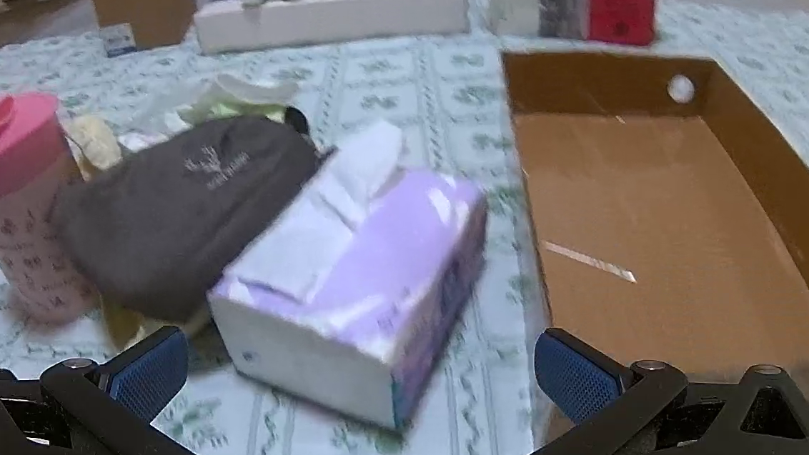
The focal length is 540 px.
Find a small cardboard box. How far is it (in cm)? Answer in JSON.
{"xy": [146, 8], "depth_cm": 70.5}
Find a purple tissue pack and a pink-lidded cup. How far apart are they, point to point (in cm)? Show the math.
Purple tissue pack: at (356, 350), depth ≈ 21.3 cm
Pink-lidded cup: at (7, 163), depth ≈ 25.9 cm
Difference in the image plane ≈ 21.8 cm
Depth difference = 25.9 − 21.3 = 4.6 cm
Straight-line distance = √(difference in the image plane² + depth difference²) = √(21.8² + 4.6²) = 22.3 cm
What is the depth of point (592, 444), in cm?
6.4
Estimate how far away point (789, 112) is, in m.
0.46
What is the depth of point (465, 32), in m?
0.65
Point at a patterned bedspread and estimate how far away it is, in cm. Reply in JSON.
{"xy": [428, 85], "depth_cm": 54.2}
